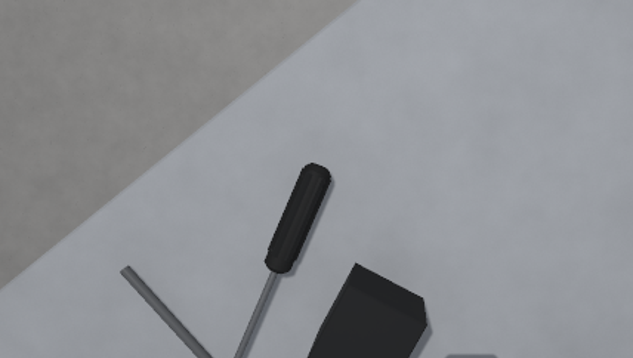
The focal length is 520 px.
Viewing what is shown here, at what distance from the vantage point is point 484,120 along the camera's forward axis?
0.302m

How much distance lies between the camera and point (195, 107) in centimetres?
125.1

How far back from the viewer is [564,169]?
296mm

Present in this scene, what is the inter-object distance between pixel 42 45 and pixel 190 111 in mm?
352

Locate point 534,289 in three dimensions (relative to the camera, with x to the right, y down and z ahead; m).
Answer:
(0.139, 0.070, 0.305)

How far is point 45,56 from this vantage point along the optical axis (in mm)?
1298

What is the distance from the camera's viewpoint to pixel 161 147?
1.273 metres

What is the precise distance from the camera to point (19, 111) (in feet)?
4.330

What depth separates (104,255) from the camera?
349mm

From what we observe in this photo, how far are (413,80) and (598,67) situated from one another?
0.111 meters

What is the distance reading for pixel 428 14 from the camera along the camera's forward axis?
0.303 m

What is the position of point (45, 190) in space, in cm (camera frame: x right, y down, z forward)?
(-60.7, 3.0, 132.8)
